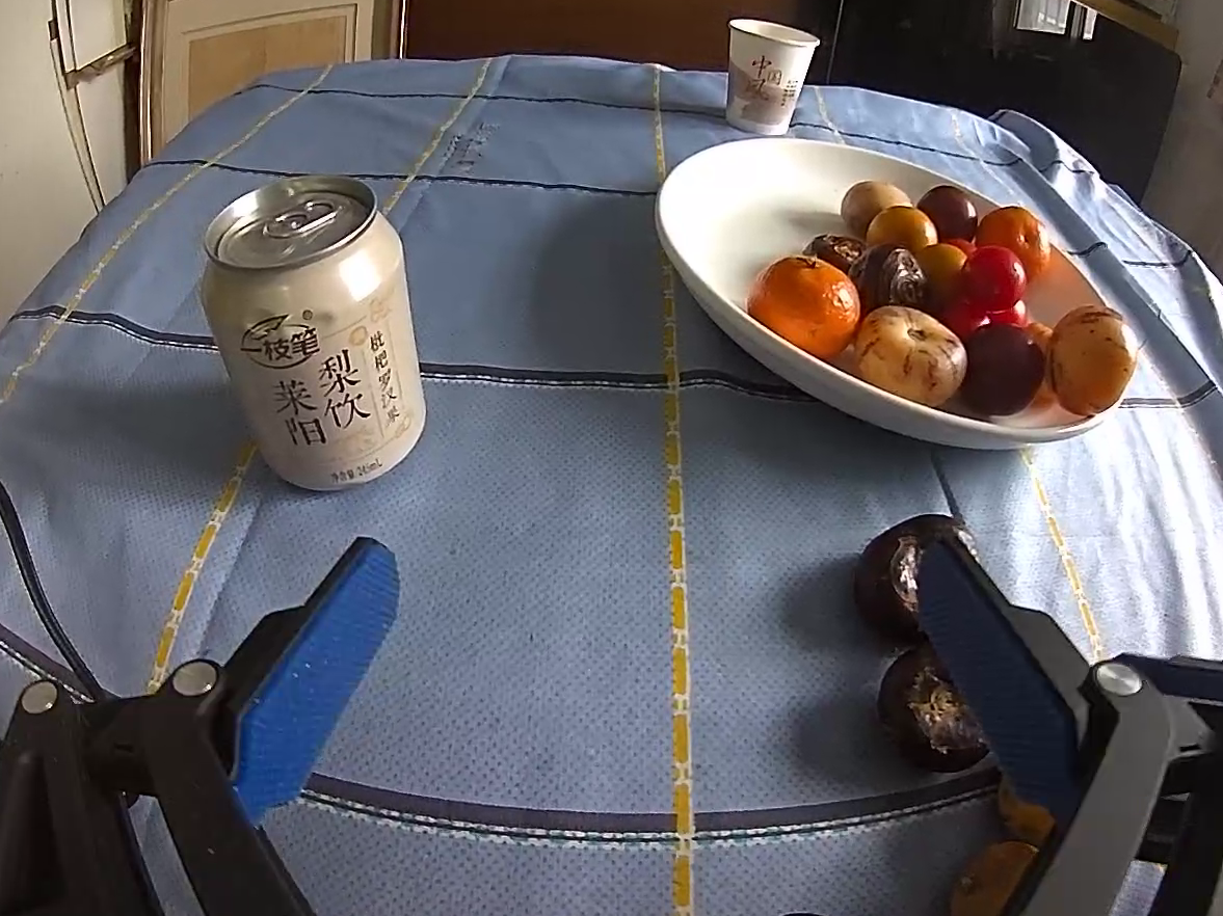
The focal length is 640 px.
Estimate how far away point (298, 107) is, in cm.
44.1
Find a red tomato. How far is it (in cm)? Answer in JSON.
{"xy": [990, 280], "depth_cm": 25.3}
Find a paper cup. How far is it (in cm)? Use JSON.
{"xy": [771, 55], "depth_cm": 44.1}
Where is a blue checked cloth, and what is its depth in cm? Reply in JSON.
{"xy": [488, 838], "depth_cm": 12.4}
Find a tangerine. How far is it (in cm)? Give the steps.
Pixel: (806, 299)
Edges: (762, 274), (855, 330)
Size in pixels = √((855 - 762)² + (330 - 274)²) = 109 px
Actual size ≈ 4.3 cm
Depth = focal length × actual size / size in pixels = 640 × 4.3 / 109 = 25.2 cm
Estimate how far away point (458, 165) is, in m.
0.384
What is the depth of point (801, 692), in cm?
16.6
